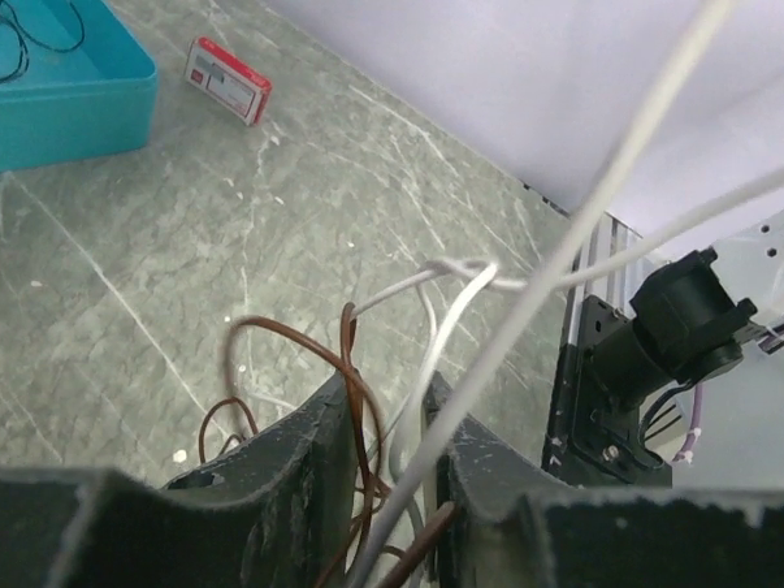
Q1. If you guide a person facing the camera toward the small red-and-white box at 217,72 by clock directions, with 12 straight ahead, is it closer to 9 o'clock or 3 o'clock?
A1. 3 o'clock

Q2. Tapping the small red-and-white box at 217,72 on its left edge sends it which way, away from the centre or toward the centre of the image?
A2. toward the centre

